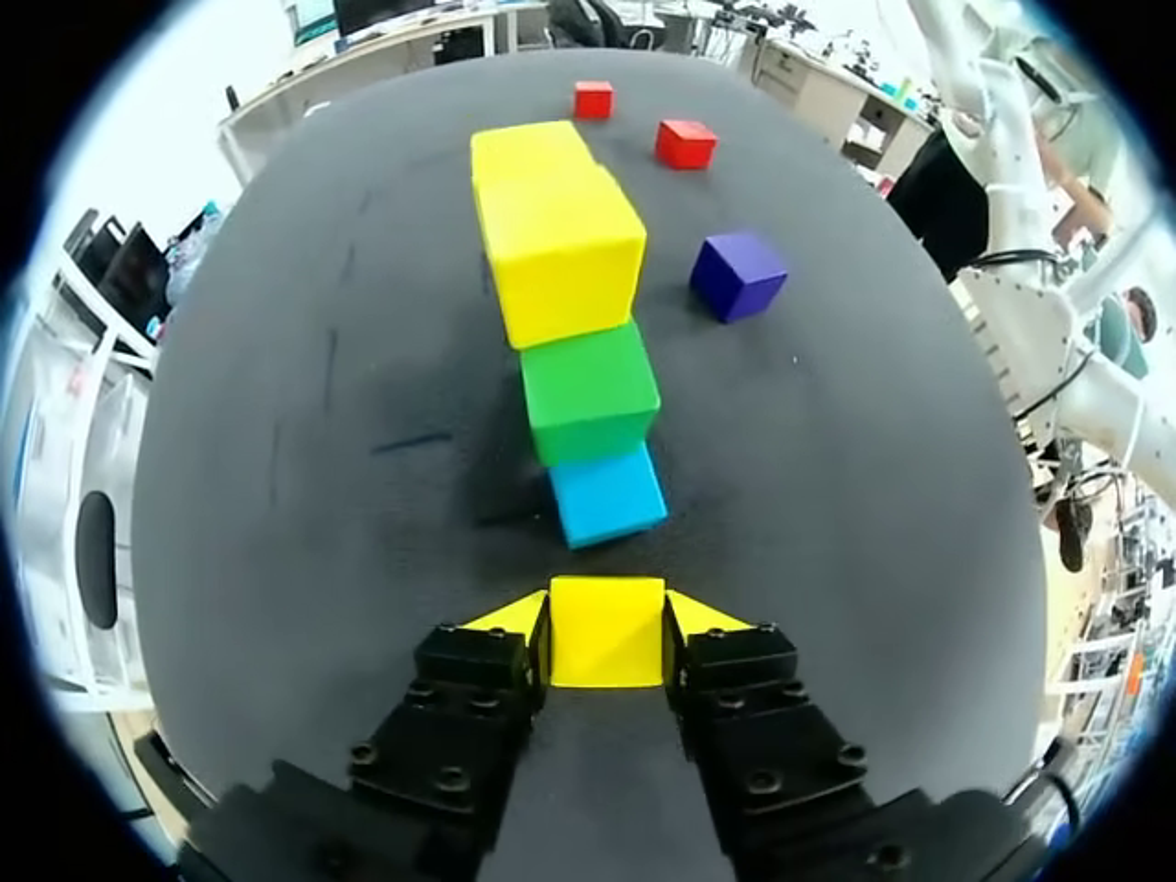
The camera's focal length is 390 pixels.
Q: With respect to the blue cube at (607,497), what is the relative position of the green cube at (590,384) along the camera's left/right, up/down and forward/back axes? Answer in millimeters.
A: left: 4, then up: 29, then back: 21
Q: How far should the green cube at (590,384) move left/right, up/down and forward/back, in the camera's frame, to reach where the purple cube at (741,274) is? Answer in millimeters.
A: right: 61, then up: 59, then forward: 56
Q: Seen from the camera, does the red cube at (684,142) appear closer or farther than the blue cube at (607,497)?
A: farther
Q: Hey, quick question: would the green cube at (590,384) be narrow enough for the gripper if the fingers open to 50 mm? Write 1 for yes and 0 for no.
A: 1
